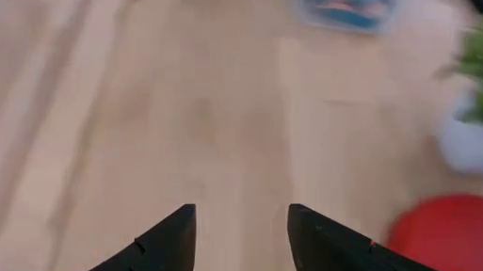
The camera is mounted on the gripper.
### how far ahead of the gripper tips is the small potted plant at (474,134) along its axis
0.156 m

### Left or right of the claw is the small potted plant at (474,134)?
Right

